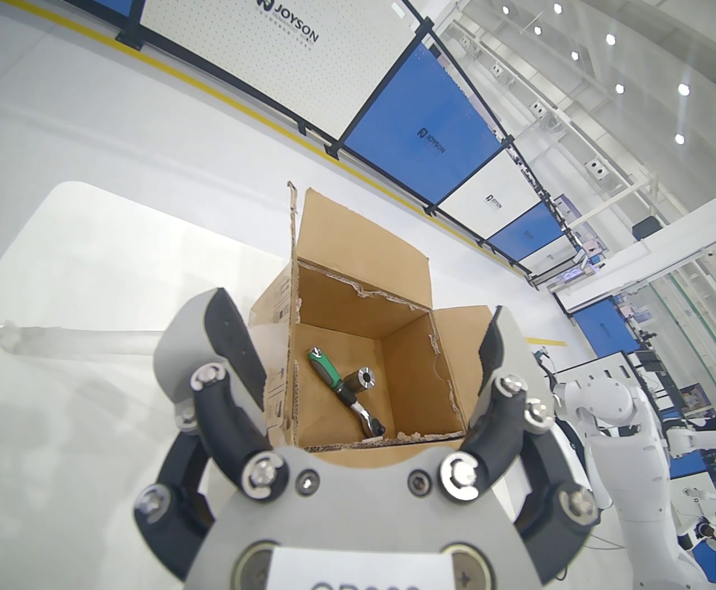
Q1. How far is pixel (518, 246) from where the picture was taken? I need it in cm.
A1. The camera is 434.3 cm from pixel (518, 246).

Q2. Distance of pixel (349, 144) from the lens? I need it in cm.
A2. Around 237.8 cm.

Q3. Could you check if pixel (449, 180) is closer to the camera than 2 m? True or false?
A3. false

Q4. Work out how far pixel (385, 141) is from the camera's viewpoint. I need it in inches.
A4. 95.3 in or so.

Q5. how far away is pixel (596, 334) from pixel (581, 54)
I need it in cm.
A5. Estimated: 605.1 cm.

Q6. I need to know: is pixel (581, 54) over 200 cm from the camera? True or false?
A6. true

